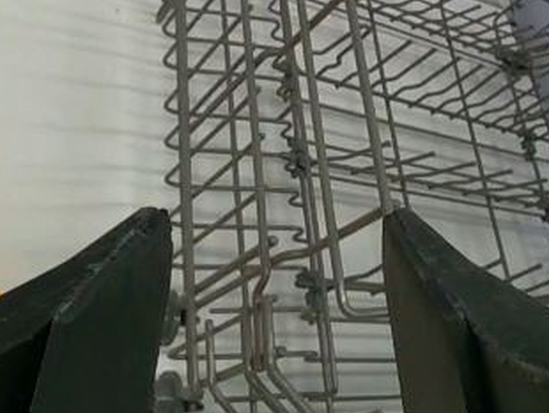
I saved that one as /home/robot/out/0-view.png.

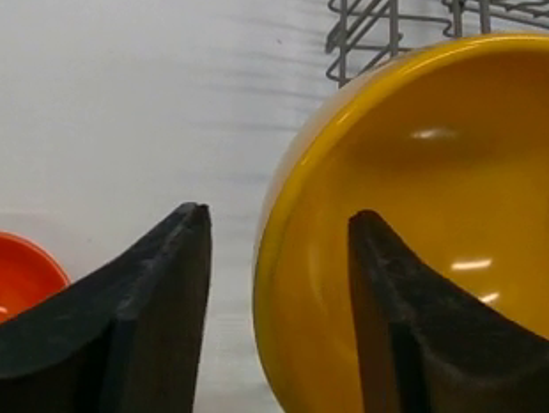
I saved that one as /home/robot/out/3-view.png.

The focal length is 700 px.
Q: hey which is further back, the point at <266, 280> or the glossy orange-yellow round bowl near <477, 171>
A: The glossy orange-yellow round bowl near <477, 171>.
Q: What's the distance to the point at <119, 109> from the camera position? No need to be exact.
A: Roughly 489 mm.
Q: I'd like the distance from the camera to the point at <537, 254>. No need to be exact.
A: Roughly 198 mm.
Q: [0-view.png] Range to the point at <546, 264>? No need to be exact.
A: Roughly 115 mm.
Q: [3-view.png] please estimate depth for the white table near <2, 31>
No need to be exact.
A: Roughly 480 mm.
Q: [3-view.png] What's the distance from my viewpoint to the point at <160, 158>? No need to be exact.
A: Roughly 489 mm.
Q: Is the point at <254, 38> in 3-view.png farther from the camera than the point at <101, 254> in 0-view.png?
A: Yes.
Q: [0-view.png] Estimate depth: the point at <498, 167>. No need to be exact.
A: Roughly 694 mm.
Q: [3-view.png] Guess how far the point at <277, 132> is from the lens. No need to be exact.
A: Roughly 518 mm.
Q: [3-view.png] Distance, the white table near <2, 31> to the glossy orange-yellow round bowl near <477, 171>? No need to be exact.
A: Roughly 392 mm.
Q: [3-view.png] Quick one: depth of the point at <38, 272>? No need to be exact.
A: Roughly 407 mm.
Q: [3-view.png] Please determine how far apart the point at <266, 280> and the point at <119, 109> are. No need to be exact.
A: Roughly 364 mm.
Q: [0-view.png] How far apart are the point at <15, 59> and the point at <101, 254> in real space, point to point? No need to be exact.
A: Roughly 404 mm.
